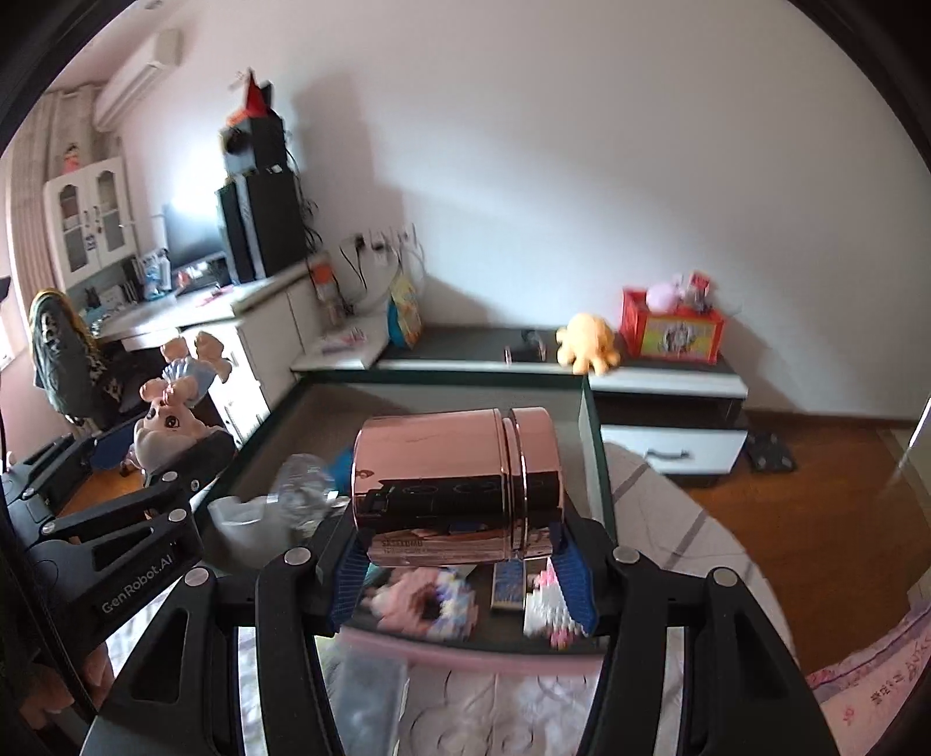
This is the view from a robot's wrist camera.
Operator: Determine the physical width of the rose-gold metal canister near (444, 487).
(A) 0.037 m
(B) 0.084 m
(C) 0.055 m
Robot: (C) 0.055 m
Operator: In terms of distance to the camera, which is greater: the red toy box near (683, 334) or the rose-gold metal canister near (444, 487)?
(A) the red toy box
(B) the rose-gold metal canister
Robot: (A) the red toy box
